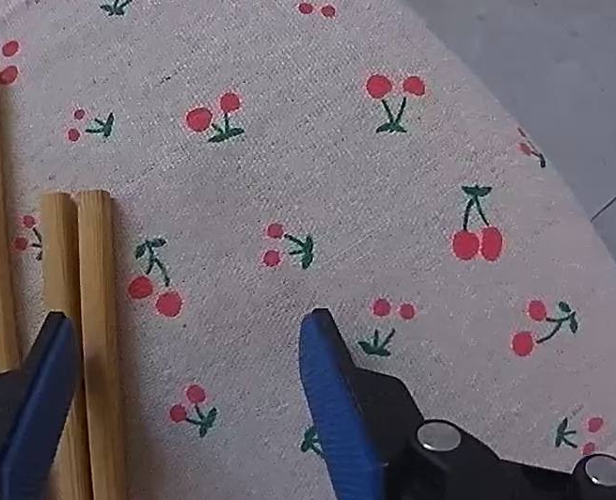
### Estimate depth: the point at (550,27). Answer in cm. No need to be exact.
40 cm.

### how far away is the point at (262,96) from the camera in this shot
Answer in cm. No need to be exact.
13 cm.

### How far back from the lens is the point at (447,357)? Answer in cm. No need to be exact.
13 cm.

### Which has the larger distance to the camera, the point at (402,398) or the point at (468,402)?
The point at (468,402).

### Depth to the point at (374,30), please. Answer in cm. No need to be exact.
14 cm.

